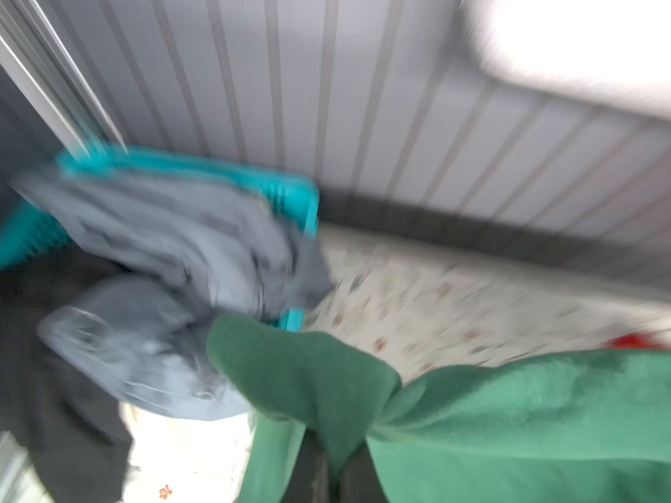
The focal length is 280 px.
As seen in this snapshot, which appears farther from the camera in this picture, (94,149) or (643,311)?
(643,311)

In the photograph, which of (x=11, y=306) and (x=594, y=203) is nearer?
(x=11, y=306)

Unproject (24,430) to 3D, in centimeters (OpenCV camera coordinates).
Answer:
(-25.8, 13.8, 22.9)

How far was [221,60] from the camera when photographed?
0.308m

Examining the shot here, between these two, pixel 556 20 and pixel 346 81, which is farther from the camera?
pixel 346 81

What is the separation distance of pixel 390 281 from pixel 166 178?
34.6 cm

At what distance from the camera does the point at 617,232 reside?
0.435 meters

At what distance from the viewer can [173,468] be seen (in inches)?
12.75

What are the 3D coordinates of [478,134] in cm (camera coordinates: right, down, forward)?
(16.9, -12.9, 33.7)

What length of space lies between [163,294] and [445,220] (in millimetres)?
418

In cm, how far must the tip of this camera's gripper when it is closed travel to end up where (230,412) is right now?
22.9

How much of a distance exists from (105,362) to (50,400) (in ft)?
0.195

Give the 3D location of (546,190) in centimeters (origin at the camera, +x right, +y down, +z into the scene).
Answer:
(28.9, -7.8, 39.1)

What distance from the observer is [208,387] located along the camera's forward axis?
0.858 ft

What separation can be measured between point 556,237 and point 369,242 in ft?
0.990

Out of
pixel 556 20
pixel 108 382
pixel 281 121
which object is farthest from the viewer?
pixel 281 121

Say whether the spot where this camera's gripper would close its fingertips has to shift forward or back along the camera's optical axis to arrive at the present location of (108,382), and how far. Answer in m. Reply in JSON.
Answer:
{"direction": "forward", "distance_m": 0.141}

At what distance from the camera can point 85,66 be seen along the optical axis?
337 mm

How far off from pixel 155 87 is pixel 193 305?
0.258m

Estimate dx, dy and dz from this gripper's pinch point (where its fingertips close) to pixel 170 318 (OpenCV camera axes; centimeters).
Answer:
(-17.5, 1.6, 20.6)

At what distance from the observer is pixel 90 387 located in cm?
23.6

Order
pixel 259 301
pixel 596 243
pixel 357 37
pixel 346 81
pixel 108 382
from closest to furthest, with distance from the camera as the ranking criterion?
1. pixel 108 382
2. pixel 357 37
3. pixel 346 81
4. pixel 259 301
5. pixel 596 243

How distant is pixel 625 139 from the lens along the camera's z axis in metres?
0.315

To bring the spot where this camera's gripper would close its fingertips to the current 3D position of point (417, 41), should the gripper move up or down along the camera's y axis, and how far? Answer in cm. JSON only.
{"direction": "up", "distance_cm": 23.6}

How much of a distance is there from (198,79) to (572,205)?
0.517 m

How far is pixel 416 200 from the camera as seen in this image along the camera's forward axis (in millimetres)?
445

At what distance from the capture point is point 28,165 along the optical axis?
0.342 m
